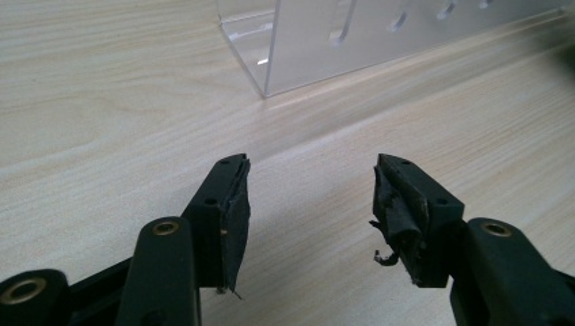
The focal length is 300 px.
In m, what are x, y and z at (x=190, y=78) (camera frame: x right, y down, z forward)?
(-0.053, -0.047, 0.161)

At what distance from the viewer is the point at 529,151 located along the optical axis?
174 millimetres

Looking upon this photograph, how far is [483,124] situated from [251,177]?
0.479 ft

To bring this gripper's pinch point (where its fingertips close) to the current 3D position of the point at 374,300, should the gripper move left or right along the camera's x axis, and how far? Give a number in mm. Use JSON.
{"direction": "right", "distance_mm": 27}

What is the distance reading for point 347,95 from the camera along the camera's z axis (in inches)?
6.86

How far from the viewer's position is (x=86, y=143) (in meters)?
0.134

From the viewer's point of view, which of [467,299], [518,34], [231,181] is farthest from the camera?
[518,34]

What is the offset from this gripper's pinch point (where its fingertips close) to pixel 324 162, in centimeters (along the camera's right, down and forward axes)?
(0.9, -0.8, 3.7)

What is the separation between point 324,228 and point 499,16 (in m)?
0.216

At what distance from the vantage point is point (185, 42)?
17.3cm

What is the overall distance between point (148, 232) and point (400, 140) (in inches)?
5.46

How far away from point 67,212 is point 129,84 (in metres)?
0.069

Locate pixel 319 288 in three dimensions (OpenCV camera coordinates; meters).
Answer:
(0.013, 0.052, 0.122)

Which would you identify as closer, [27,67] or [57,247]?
[57,247]

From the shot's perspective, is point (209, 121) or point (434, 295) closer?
point (434, 295)

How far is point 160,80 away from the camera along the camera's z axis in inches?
6.17

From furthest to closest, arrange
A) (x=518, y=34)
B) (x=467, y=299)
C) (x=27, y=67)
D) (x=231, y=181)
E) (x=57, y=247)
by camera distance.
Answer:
1. (x=518, y=34)
2. (x=27, y=67)
3. (x=57, y=247)
4. (x=231, y=181)
5. (x=467, y=299)

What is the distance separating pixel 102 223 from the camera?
0.396 feet

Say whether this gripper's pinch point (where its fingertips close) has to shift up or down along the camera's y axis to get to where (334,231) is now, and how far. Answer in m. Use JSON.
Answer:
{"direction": "down", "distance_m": 0.023}

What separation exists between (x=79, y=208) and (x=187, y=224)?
8.2cm

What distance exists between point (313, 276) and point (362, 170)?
0.193 feet

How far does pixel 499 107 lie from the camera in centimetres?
18.9

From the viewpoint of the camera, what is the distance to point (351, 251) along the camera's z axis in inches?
5.13

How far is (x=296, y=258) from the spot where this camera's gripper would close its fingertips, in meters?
0.036

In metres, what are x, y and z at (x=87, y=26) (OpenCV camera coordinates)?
(-0.115, -0.078, 0.167)

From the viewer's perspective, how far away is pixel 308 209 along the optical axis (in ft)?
0.448

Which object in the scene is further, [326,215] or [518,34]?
[518,34]
